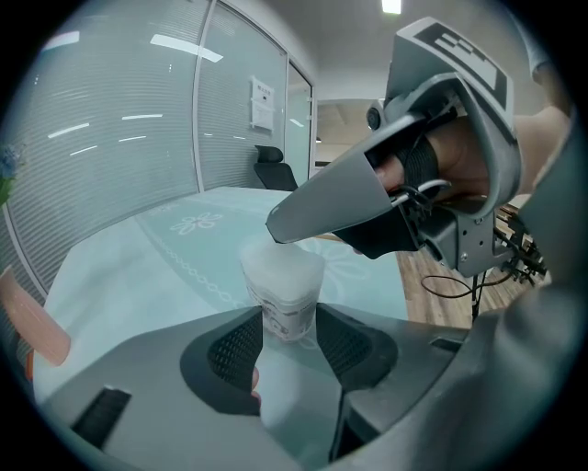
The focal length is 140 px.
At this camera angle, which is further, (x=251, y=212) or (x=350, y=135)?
(x=350, y=135)

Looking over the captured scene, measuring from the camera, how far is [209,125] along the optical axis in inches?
26.95

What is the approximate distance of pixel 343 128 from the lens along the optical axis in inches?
150.21

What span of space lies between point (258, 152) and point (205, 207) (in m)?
0.804

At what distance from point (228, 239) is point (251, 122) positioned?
4.004 feet

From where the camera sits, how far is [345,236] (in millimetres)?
107

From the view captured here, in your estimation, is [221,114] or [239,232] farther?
[221,114]

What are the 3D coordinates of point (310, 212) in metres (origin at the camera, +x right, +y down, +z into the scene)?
(0.008, -0.011, 0.063)

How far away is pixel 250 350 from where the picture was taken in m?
0.075

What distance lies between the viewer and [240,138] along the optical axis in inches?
37.13

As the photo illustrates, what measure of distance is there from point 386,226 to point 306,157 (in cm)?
257.2

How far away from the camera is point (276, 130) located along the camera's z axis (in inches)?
50.49

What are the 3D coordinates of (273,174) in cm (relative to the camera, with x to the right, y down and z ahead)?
(-17.1, -53.4, 113.7)

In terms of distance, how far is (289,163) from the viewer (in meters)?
1.776

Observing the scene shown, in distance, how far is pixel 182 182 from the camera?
2.193 ft

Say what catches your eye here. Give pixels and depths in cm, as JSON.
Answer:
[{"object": "cotton swab container", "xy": [287, 309], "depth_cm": 8.3}]

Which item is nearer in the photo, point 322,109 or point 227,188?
point 227,188
